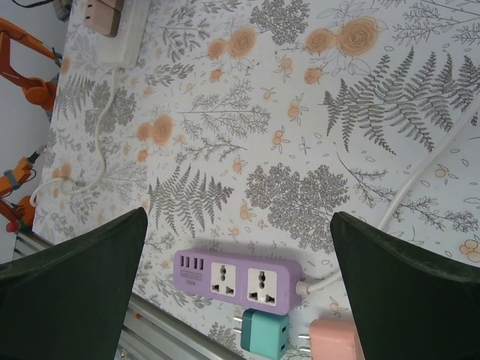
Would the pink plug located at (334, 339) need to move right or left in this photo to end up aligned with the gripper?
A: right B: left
B
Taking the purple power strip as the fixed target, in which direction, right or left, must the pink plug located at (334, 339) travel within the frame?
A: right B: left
B
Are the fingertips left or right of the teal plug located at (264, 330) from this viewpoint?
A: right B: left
B
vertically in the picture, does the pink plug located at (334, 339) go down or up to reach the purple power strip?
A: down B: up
B
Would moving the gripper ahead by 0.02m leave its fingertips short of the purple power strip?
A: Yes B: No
A
